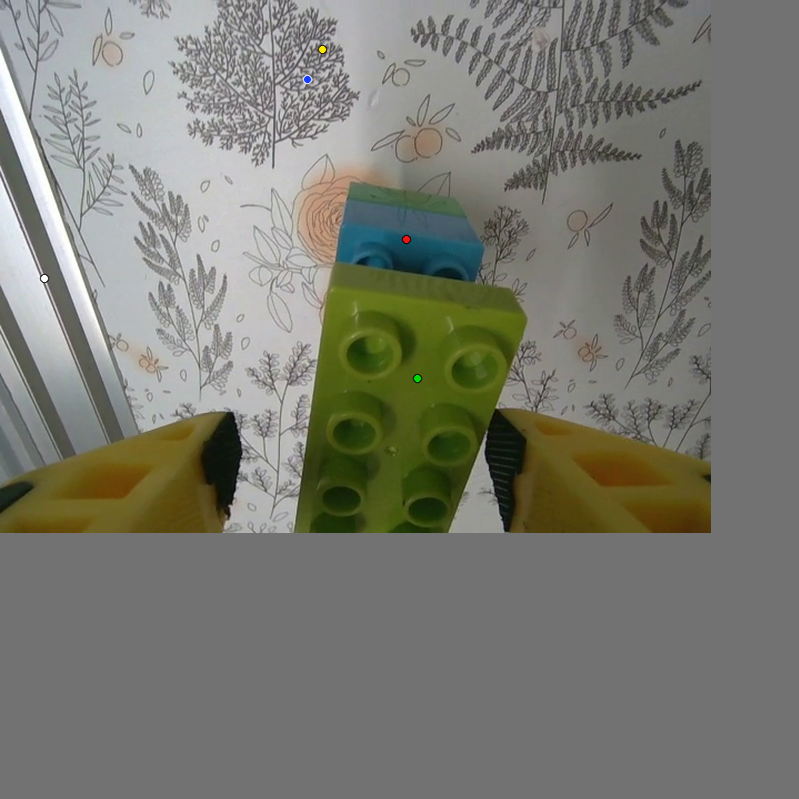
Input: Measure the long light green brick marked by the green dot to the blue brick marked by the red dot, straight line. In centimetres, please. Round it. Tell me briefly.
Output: 3cm
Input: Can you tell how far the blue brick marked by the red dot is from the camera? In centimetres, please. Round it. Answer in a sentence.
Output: It's roughly 11cm from the lens.
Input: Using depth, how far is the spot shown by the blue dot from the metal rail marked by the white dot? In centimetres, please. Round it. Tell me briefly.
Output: 14cm
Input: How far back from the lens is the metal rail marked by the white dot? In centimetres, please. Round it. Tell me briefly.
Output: Approximately 19cm.
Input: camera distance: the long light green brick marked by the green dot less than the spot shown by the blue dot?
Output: yes
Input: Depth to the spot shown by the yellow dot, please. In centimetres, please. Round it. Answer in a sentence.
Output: The spot shown by the yellow dot sits about 15cm away.
